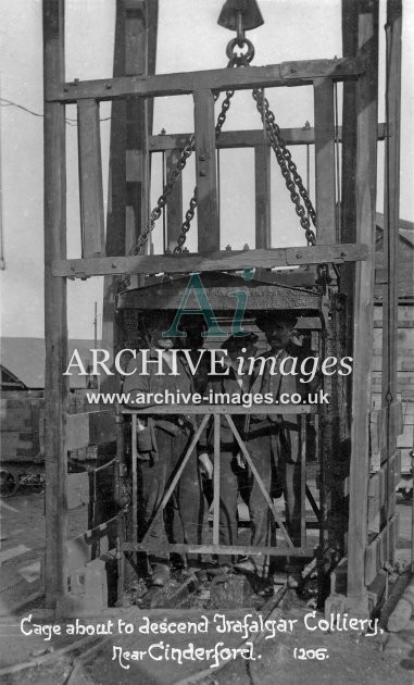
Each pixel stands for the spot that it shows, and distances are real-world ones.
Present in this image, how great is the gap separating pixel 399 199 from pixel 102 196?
132 inches

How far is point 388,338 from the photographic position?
693cm

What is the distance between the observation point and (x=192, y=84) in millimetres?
4723

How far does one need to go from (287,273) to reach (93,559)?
13.4 feet

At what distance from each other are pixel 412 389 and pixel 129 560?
9463 mm

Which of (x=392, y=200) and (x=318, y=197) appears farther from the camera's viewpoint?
(x=392, y=200)

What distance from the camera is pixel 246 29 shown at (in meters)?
5.84

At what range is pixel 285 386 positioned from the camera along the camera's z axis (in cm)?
550

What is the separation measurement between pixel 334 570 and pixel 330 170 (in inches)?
108

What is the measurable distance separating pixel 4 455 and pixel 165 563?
24.0 ft

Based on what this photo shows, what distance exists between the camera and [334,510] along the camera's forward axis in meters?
5.31

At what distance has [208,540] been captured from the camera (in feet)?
21.2

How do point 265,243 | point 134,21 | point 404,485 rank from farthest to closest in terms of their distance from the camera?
point 404,485 > point 265,243 > point 134,21

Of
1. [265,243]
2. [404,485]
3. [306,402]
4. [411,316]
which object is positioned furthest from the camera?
[411,316]

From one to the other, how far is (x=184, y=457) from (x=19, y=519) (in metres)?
5.78

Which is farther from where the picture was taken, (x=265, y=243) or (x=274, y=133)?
(x=265, y=243)

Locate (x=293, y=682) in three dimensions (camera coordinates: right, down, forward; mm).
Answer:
(484, 1891, 3799)

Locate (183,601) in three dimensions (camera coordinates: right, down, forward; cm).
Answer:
(-18, 200, 527)

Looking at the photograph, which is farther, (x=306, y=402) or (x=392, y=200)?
(x=392, y=200)

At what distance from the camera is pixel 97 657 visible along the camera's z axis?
4.07 m

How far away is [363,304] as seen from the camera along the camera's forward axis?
460 cm

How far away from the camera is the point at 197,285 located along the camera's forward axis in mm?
5613

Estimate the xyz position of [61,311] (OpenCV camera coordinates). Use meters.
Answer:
(-1.07, -0.23, 5.02)
